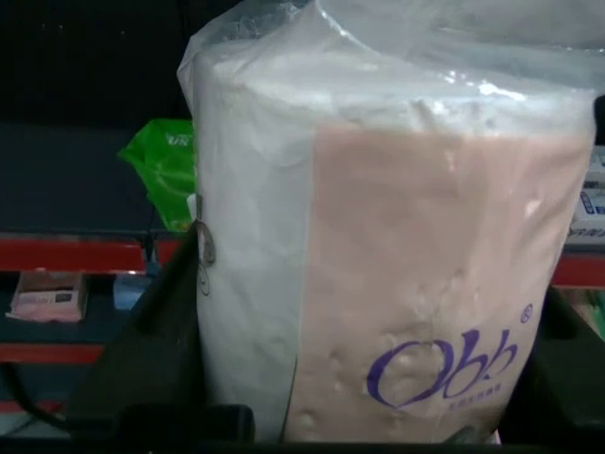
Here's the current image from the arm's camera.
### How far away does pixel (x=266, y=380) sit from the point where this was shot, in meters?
0.078 m

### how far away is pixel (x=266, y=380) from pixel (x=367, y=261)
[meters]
0.032 m

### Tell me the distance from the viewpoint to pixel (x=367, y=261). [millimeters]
65 mm

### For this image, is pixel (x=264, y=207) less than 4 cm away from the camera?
no

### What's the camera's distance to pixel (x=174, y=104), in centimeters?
49.0 cm

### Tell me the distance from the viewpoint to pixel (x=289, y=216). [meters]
0.064 m

